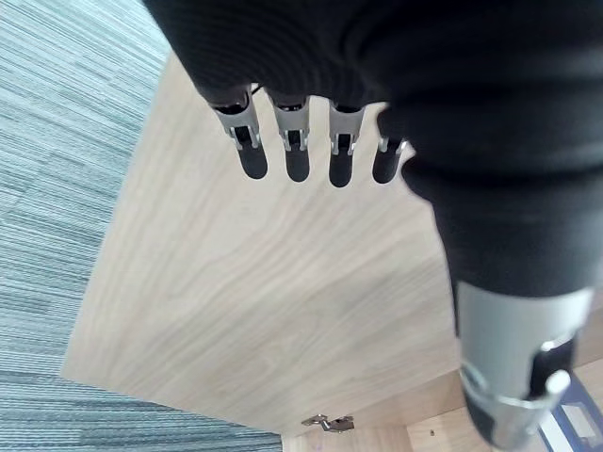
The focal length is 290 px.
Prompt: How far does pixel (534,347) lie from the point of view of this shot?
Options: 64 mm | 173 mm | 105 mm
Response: 64 mm

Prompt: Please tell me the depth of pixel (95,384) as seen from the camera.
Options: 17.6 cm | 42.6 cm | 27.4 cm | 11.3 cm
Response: 42.6 cm

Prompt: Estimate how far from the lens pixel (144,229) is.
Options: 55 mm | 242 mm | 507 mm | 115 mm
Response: 242 mm

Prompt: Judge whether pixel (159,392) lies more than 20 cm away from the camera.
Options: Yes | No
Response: Yes

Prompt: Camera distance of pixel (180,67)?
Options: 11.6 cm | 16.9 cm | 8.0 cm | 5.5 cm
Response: 16.9 cm

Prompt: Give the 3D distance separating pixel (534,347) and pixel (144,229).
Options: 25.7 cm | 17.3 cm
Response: 25.7 cm

